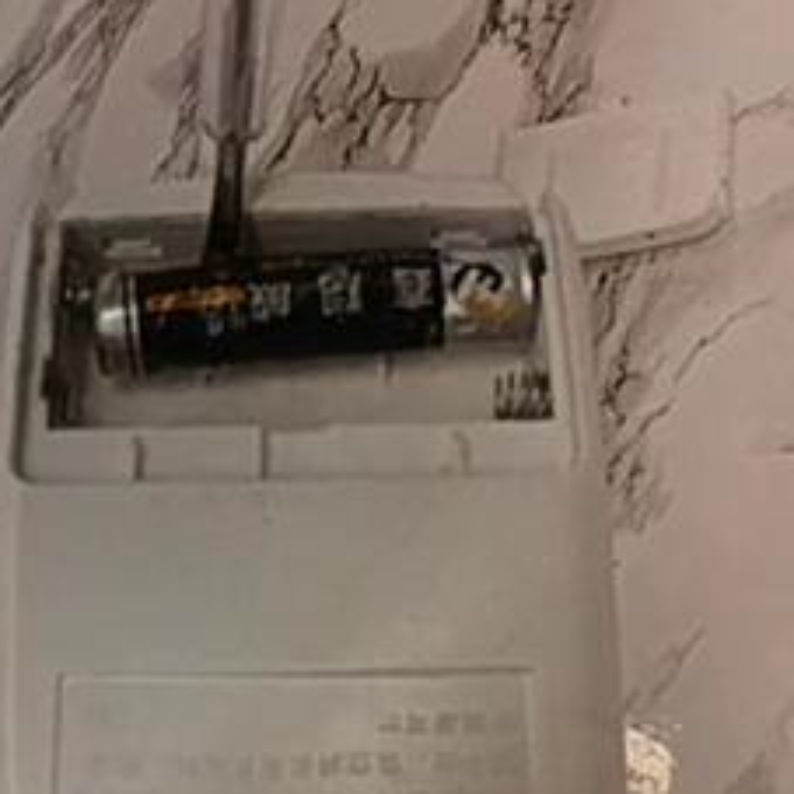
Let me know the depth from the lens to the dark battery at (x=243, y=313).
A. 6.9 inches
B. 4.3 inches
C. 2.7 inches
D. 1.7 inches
B

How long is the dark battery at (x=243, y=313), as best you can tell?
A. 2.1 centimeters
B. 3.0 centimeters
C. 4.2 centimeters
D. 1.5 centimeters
C

